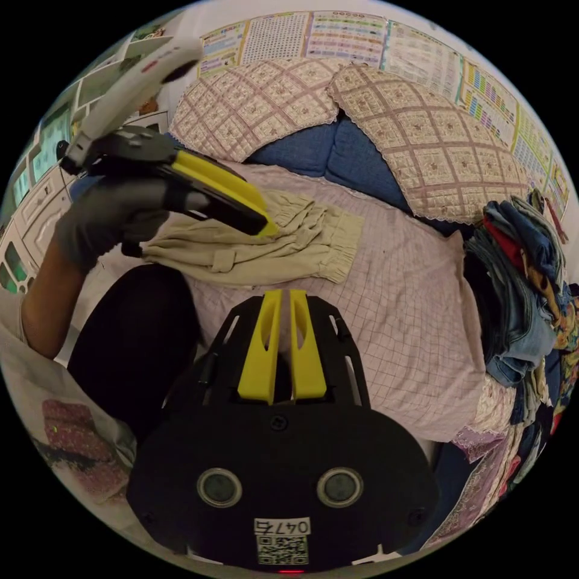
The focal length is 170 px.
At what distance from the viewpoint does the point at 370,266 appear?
0.35m

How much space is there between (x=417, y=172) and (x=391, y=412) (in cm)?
74.6

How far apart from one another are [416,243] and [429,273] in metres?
0.13

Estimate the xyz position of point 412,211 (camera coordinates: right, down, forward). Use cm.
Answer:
(49.7, -32.7, 53.6)

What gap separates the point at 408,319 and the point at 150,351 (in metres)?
0.46

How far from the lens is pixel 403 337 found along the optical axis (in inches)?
10.66

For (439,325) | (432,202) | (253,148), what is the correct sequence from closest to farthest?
(439,325)
(432,202)
(253,148)

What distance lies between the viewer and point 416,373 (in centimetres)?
23.7

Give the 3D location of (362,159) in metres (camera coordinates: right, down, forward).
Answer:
(0.278, -0.514, 0.499)

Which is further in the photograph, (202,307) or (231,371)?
(202,307)

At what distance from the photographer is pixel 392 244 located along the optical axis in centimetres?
41.3

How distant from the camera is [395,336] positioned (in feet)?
0.89

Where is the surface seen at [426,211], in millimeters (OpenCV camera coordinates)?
(541, -320, 497)

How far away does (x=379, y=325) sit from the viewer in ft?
0.90

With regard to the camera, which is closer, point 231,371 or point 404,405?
point 231,371

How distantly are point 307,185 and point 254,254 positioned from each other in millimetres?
443

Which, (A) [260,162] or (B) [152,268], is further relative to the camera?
(A) [260,162]

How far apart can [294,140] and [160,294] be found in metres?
0.74

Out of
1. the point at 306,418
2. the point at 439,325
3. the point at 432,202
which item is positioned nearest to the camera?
the point at 306,418

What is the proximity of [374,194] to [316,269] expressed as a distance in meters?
0.55

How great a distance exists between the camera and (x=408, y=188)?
0.47 m

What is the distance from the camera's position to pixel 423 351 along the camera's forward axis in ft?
0.84

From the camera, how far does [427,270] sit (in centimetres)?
37.9
